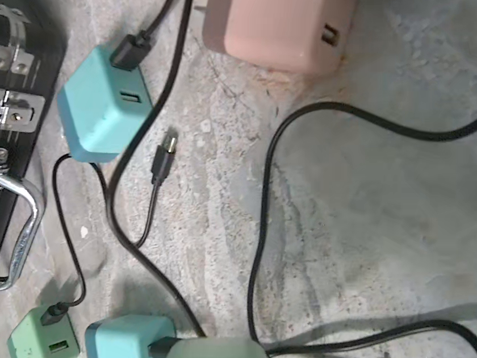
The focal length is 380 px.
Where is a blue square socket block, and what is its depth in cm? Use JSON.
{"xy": [105, 105], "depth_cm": 18.6}
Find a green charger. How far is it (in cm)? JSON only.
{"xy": [44, 349], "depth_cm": 24.7}
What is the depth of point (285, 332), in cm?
15.5
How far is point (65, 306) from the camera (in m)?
0.25
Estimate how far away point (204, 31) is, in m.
0.14
